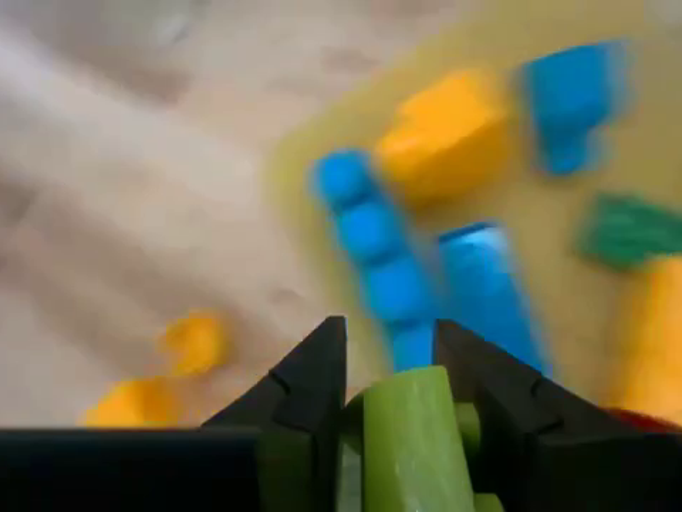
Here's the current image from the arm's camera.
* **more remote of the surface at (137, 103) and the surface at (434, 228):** The surface at (137, 103).
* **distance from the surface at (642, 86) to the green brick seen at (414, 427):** 0.26 meters.
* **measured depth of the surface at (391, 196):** 0.23 meters.
